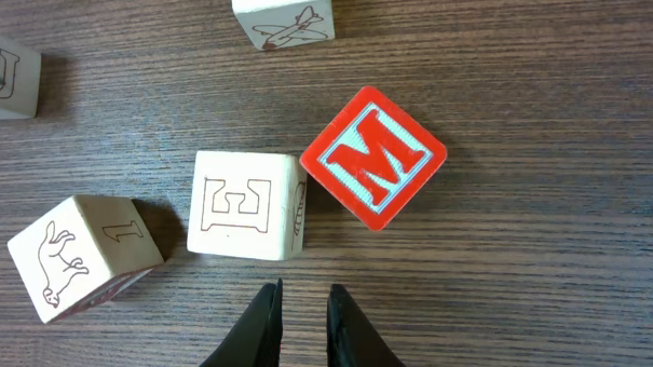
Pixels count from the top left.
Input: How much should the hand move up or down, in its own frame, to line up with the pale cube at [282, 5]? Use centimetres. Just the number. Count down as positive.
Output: -7.3
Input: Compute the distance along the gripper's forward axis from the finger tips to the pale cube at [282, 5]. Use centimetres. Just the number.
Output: 4.7
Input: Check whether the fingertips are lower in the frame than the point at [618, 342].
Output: no
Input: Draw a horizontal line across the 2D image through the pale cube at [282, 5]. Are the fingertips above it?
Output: no
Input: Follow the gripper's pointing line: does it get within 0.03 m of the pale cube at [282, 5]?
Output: no
